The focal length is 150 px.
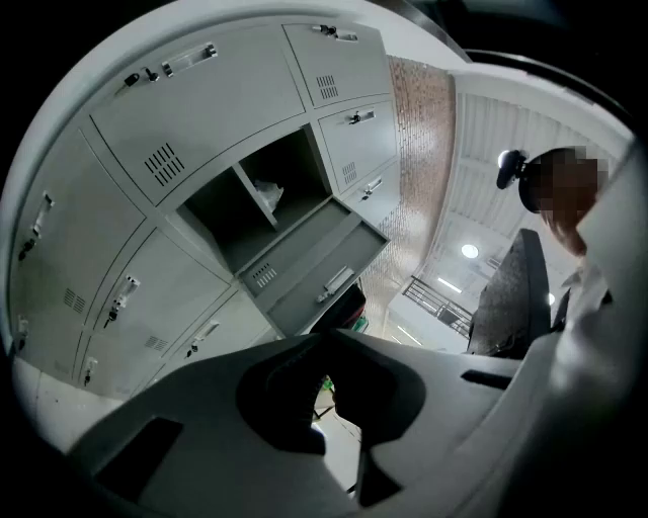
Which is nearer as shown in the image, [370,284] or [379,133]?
[379,133]

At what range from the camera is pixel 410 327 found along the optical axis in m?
4.109

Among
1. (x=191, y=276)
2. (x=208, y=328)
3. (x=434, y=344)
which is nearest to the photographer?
(x=191, y=276)

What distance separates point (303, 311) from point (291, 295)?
56mm

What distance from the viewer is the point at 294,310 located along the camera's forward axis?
0.404 meters

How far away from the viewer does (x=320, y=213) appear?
51.4 centimetres

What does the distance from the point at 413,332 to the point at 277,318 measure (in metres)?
5.100

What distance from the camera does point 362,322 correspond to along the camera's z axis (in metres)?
1.734

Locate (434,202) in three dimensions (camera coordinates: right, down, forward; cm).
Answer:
(243.9, -123.5, 287.3)

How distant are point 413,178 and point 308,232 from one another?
2.006 metres

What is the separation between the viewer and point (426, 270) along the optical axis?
5.118 m

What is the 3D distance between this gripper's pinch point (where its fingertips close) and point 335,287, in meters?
0.311

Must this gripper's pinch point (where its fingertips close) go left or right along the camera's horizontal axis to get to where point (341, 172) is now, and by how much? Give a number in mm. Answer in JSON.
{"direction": "right", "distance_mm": 50}

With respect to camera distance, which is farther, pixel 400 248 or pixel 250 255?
pixel 400 248

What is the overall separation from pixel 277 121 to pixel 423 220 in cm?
338.0

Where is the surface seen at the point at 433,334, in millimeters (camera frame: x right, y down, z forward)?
(3091, 2182, 3555)

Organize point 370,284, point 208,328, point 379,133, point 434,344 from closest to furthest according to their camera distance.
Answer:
point 208,328 → point 379,133 → point 370,284 → point 434,344

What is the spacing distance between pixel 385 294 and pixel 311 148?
12.505ft

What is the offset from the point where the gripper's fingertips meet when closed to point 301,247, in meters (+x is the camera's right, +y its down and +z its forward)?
(-0.083, -0.087, 0.357)

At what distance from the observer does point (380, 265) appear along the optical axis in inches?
95.63

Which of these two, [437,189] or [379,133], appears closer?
[379,133]

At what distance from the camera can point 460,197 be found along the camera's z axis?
10.012 feet

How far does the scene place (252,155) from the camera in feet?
1.923

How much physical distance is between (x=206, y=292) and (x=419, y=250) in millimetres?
4537

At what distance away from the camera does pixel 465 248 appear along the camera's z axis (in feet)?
11.271

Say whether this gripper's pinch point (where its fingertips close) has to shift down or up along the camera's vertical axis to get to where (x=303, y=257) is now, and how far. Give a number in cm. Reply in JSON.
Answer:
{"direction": "up", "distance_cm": 5.5}

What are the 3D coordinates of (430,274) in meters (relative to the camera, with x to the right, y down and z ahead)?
(3.930, 0.621, 5.027)
